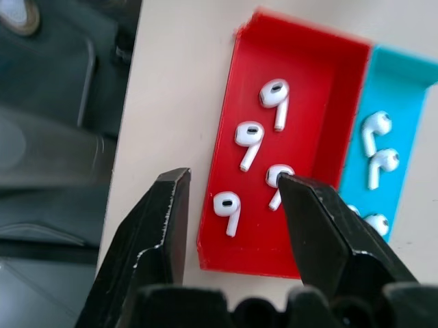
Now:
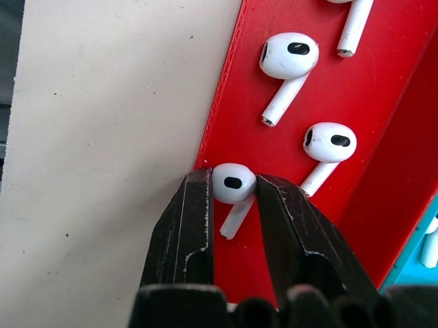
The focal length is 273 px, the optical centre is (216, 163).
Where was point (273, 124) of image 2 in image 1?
[246, 170]
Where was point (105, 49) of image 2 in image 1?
[155, 143]
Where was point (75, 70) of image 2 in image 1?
[141, 155]
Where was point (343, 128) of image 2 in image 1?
[287, 167]
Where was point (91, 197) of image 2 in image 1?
hidden
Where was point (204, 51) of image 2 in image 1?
[206, 137]
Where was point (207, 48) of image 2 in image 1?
[207, 135]
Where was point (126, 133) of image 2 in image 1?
hidden
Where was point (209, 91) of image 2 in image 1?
[211, 156]
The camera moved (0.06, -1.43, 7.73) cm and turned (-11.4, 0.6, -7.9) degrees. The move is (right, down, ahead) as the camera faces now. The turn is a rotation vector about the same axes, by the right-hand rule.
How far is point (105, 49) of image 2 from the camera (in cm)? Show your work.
In image 1: (155, 143)
Lens distortion: small
Without the rotation = (155, 143) rotated by (11.4, -0.6, 7.9) degrees = (157, 78)
Disparity in x = 157 − 105 = 52 px
Pixels from centre = 157 − 216 = -59 px
Depth = (focal length × move right − pixels from centre × move ahead) / disparity = (273 × 0.06 − (-59) × 7.73) / 52 = (16.38 − (-456.07)) / 52 = 472.45 / 52 = 9.1 cm
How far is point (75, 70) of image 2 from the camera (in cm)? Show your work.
In image 1: (141, 155)
Lens distortion: small
Without the rotation = (141, 155) rotated by (11.4, -0.6, 7.9) degrees = (141, 89)
Disparity in x = 141 − 75 = 66 px
Pixels from centre = 141 − 216 = -75 px
Depth = (focal length × move right − pixels from centre × move ahead) / disparity = (273 × 0.06 − (-75) × 7.73) / 66 = (16.38 − (-579.75)) / 66 = 596.13 / 66 = 9.0 cm
